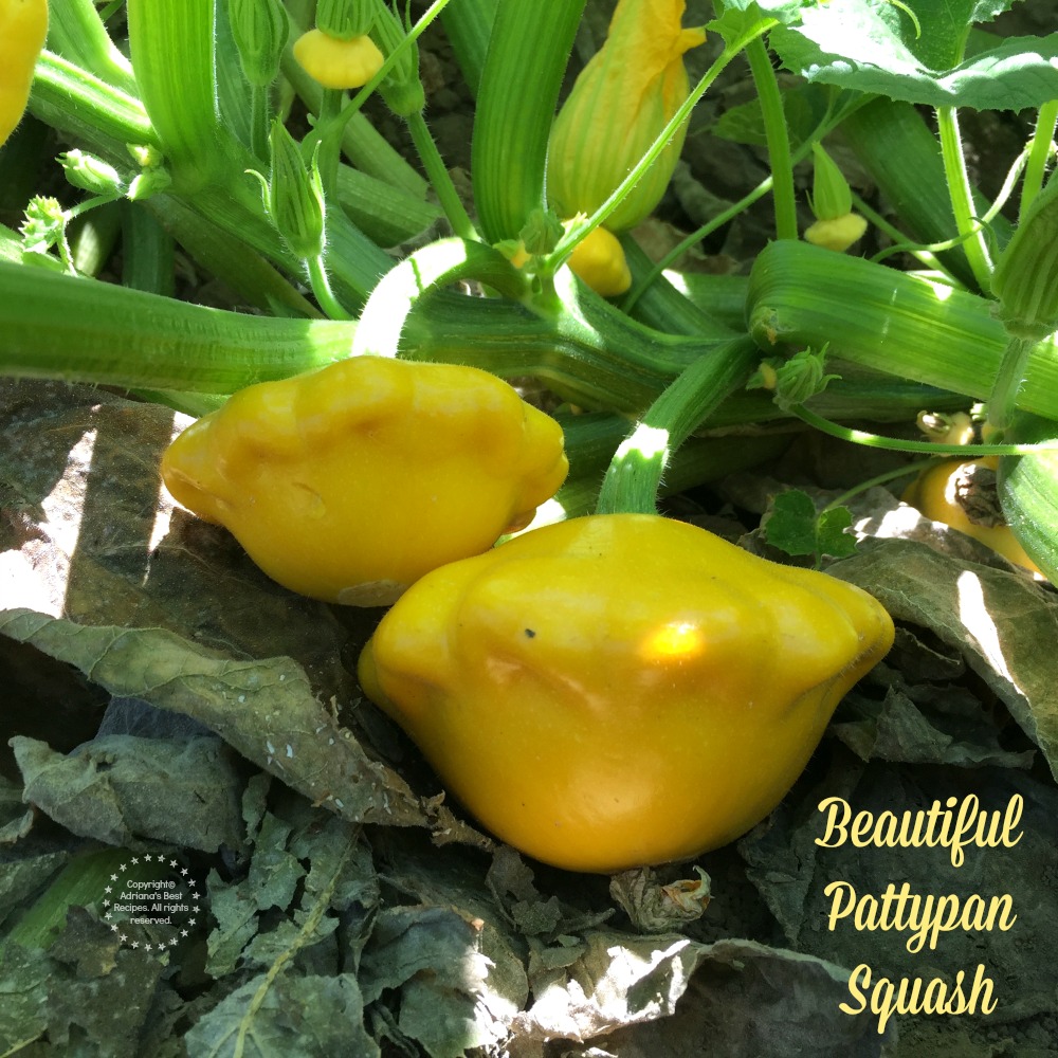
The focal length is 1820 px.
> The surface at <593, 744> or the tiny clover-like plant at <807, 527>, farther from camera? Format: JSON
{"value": "tiny clover-like plant at <807, 527>"}
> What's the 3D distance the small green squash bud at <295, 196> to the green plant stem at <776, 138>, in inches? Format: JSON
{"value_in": 6.0}
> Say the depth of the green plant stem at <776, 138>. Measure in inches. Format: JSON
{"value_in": 19.7}
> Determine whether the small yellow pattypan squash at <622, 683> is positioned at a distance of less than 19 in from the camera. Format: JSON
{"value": true}
